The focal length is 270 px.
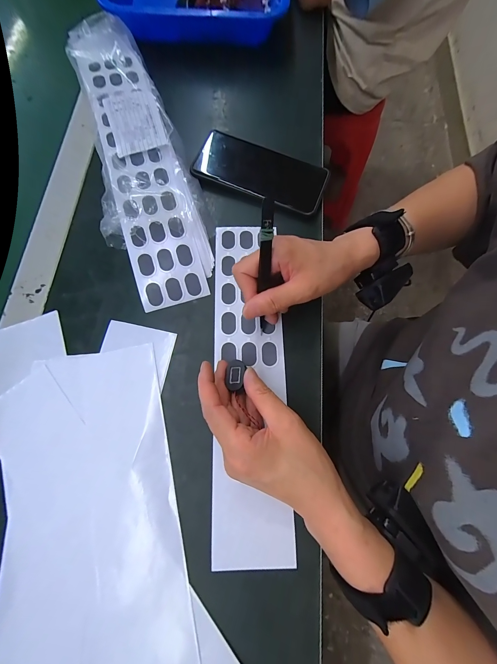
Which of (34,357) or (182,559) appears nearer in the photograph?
(182,559)

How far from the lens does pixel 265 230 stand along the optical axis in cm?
22.3

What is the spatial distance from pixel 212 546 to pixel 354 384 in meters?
0.274

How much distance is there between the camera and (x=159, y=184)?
1.028 feet

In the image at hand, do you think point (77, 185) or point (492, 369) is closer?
point (492, 369)

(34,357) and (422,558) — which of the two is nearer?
(422,558)

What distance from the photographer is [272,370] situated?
282 mm

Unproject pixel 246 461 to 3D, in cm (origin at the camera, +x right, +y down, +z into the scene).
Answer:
(-0.2, 9.4, 19.8)

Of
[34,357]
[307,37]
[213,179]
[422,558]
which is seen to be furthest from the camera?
[307,37]

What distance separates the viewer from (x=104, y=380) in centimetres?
27.1

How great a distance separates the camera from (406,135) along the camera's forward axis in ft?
4.239

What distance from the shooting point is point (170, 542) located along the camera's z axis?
0.236 m

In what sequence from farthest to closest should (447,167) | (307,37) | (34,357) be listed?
1. (447,167)
2. (307,37)
3. (34,357)

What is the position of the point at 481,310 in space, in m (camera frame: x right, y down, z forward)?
(0.192, -0.018, 0.223)

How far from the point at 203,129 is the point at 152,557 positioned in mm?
498

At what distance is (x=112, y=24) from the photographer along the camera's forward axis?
375mm

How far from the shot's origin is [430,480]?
223mm

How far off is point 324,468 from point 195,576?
14.7cm

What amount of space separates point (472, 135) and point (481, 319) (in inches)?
58.23

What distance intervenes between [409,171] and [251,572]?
1.547m

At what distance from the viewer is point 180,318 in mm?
295

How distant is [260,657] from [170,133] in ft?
1.737

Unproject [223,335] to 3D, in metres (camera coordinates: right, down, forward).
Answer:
(-0.027, 0.003, 0.291)
